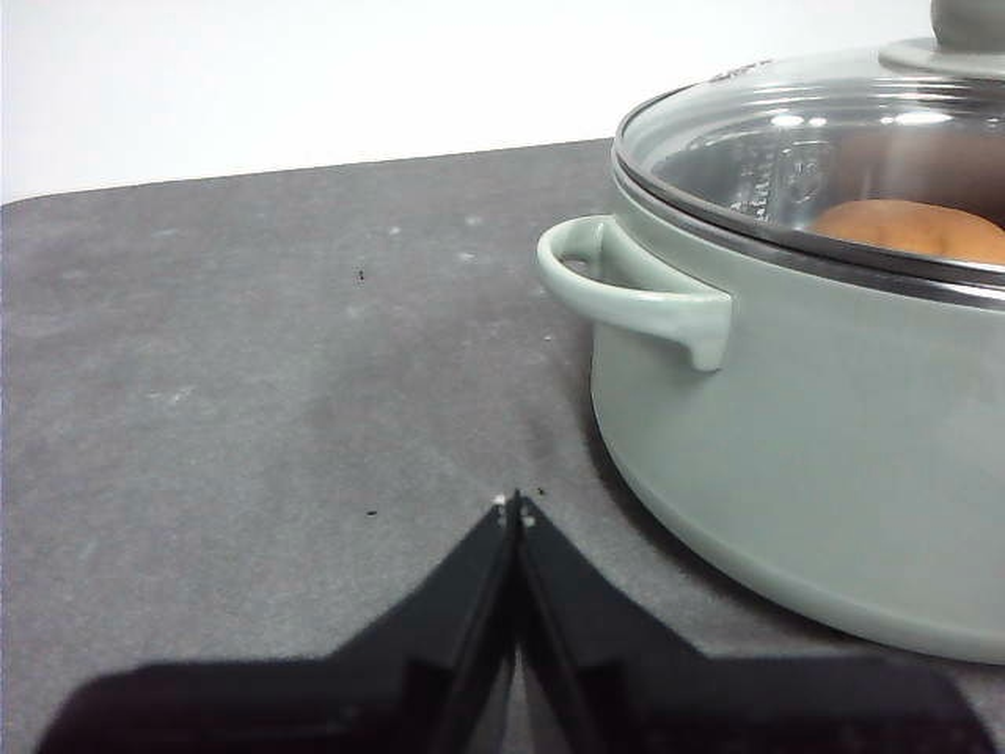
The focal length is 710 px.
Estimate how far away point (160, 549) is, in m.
0.296
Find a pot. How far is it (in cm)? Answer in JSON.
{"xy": [796, 384], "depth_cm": 20.1}
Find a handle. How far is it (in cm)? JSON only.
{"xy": [688, 313], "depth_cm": 20.7}
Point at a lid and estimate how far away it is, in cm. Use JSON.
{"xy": [916, 200], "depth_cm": 31.5}
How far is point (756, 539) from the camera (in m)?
0.235
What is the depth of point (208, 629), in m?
0.263
